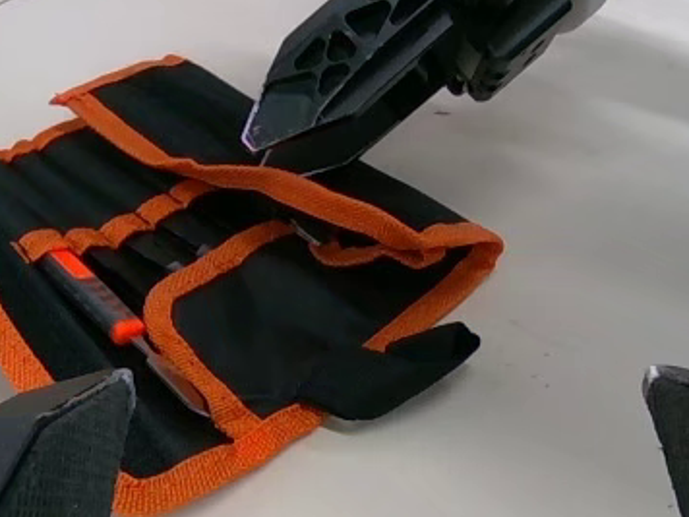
**Question:** How far off is the spot at pixel (x=328, y=506) from whoever took this picture? Answer in cm. Round it.
**Answer:** approx. 18 cm

**Question:** For this image, determine the depth of the short black strap located at (x=405, y=368). Answer in cm. Round it.
**Answer:** approx. 21 cm

**Question:** How far does the spot at pixel (x=523, y=35) lie from the point of view of this shot? Answer in cm. Round it.
**Answer:** approx. 22 cm

**Question:** Is the distance from the camera to the spot at pixel (x=229, y=103) greater than the distance to the spot at pixel (x=360, y=376)?
**Answer:** yes

**Question:** Which one's further back, the spot at pixel (x=389, y=516) or the spot at pixel (x=289, y=150)?
**Answer:** the spot at pixel (x=289, y=150)

**Question:** what is distance of the spot at pixel (x=4, y=270) to the camera
Answer in cm. Round it.
**Answer:** approx. 22 cm

